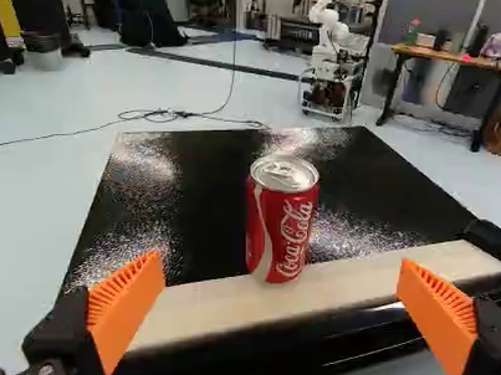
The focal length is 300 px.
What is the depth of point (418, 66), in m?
3.052
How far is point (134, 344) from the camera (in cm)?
21.7
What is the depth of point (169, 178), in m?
0.420
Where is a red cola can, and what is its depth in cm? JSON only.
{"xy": [281, 181], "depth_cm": 22.7}
